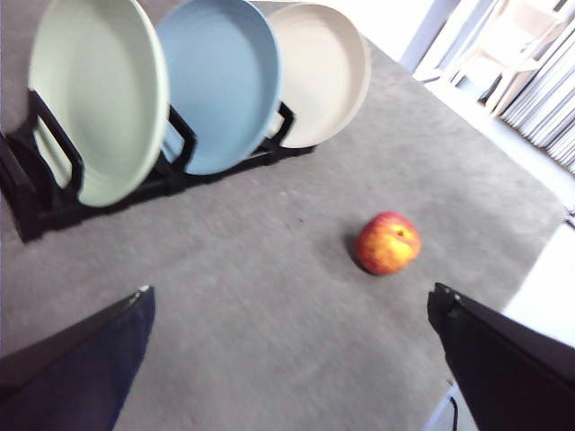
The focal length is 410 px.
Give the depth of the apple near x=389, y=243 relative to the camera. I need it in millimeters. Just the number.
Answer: 472
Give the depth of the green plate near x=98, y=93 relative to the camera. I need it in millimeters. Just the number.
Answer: 404
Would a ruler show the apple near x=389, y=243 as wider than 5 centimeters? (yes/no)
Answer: Yes.
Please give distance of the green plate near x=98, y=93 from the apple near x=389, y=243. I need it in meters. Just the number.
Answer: 0.346
